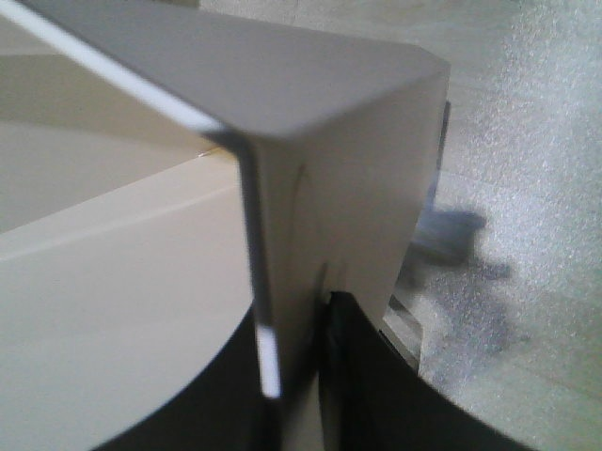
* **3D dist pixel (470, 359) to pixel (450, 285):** 120 mm
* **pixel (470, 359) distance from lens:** 743 mm
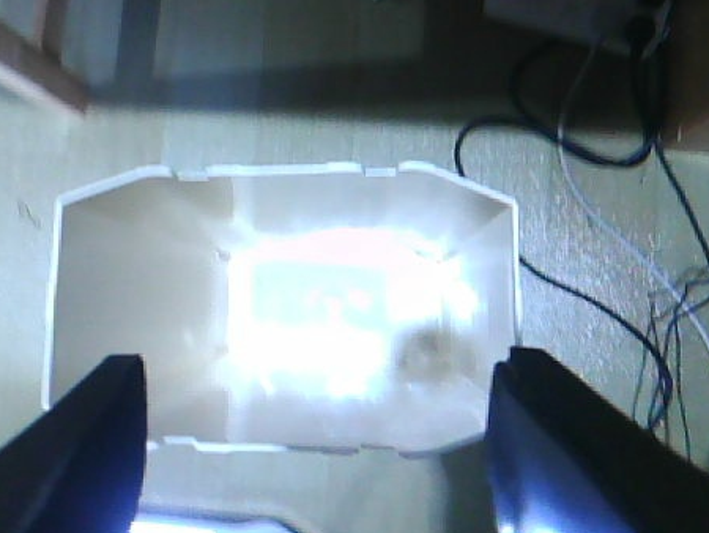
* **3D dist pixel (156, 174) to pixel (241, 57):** 521 mm
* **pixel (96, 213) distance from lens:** 543 mm
